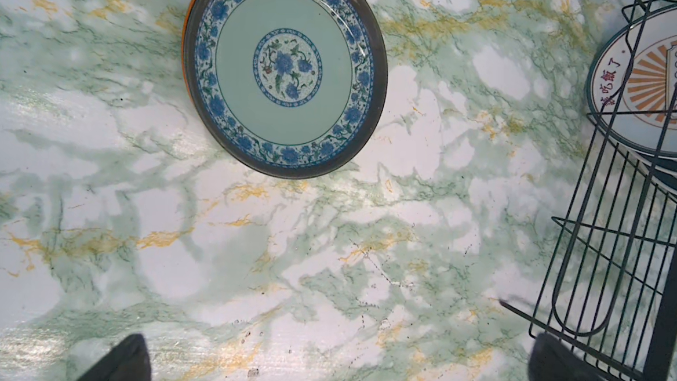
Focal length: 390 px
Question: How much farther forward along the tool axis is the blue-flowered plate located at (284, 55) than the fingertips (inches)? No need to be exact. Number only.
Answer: 9

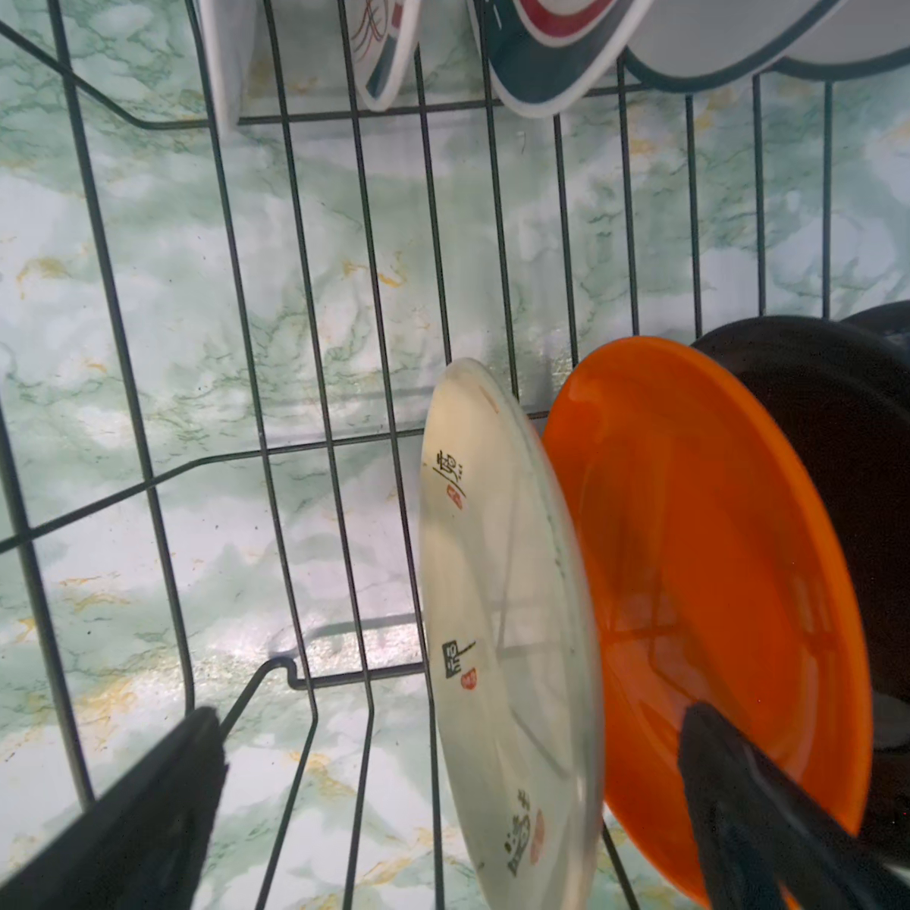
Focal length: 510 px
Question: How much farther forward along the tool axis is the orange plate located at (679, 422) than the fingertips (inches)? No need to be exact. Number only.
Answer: 3

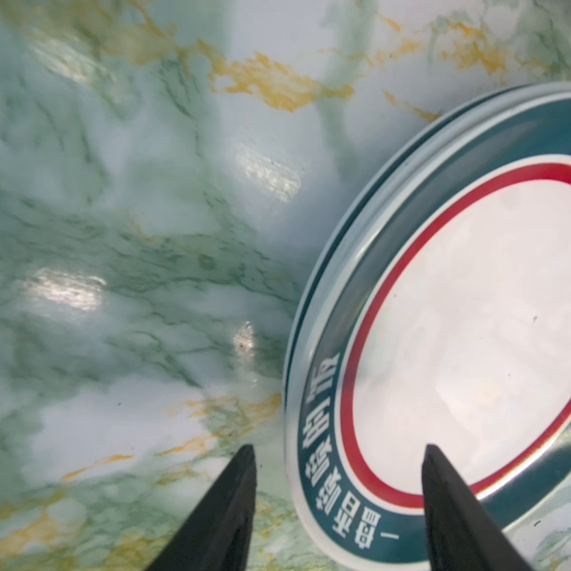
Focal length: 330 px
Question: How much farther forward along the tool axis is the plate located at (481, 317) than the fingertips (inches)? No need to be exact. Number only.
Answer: 2

